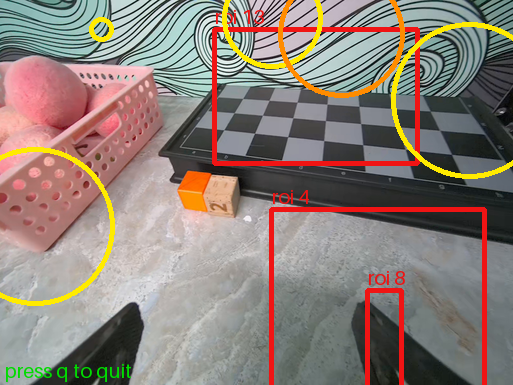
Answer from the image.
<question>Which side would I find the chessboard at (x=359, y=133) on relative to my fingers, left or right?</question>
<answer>right</answer>
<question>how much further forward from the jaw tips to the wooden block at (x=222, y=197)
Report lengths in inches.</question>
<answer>roughly 4.8 inches</answer>
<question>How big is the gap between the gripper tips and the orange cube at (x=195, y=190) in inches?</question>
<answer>roughly 5.6 inches</answer>
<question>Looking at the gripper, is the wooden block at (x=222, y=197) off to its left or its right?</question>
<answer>left</answer>
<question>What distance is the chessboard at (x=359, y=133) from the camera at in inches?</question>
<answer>roughly 9.3 inches</answer>
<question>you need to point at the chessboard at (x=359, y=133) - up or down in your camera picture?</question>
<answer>up</answer>
